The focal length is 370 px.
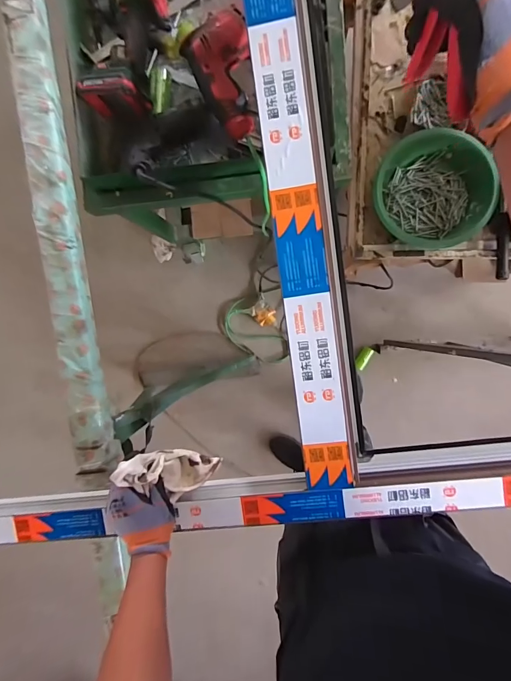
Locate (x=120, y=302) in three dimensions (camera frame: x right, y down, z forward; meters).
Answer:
(-0.529, -0.151, 1.431)

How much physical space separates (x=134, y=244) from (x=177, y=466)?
1.055 metres

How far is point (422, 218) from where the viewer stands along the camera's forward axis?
2.508 feet

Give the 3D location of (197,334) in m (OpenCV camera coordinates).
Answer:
(-0.254, -0.025, 1.611)

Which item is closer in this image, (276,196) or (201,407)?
(276,196)

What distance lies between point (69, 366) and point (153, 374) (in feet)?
3.093

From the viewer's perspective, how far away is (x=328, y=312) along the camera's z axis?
0.521 metres

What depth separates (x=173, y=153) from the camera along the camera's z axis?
2.439 ft

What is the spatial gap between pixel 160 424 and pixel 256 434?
41.3 cm

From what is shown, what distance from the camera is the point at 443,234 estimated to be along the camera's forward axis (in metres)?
0.762

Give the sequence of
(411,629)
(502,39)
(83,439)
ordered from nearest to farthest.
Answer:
1. (502,39)
2. (411,629)
3. (83,439)

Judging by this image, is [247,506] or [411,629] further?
[247,506]

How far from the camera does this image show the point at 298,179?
0.508 metres

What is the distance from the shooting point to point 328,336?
525 millimetres

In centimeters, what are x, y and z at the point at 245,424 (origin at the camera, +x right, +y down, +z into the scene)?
(-4.1, 35.7, 155.8)

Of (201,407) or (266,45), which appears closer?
(266,45)

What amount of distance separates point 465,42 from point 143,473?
573 millimetres

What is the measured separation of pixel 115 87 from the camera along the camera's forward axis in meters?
0.637

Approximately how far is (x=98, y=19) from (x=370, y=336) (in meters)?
1.164

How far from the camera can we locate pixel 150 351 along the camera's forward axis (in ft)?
5.049

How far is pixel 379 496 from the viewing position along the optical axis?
539mm

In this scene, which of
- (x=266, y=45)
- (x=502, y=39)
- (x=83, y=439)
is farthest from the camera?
(x=83, y=439)

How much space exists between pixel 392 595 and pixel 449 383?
106.1 cm
